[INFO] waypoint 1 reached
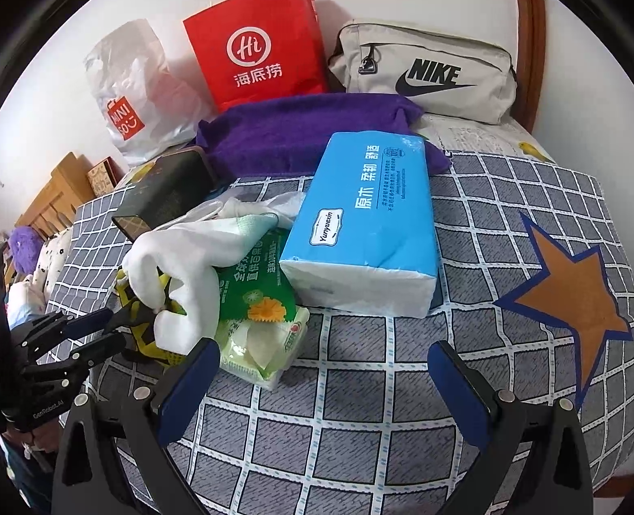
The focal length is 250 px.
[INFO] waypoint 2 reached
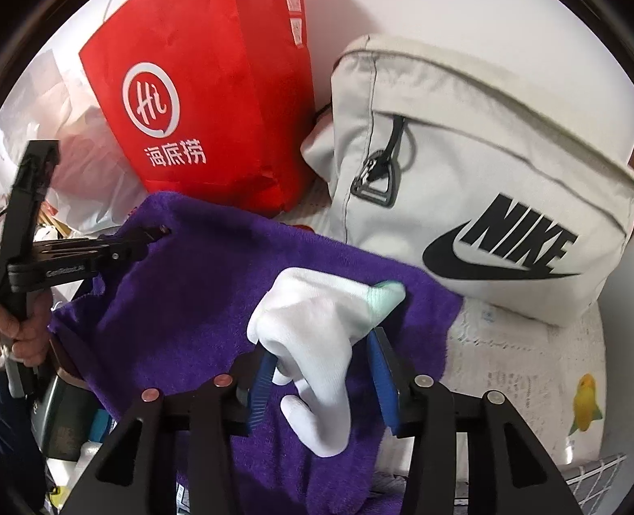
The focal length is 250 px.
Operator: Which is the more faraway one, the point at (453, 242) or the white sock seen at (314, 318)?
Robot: The point at (453, 242)
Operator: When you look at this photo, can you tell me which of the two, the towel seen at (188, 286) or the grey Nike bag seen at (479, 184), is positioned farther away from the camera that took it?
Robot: The towel
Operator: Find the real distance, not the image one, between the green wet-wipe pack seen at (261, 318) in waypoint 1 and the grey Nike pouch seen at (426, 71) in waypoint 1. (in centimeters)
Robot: About 43.6 cm
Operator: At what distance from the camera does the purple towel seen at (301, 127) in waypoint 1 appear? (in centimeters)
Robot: About 35.6 cm
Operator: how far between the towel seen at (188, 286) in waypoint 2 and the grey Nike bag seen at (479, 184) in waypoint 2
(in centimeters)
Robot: About 25.3 cm
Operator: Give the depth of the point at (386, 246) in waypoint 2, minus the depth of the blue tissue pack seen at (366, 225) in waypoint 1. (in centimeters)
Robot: 4.3 cm
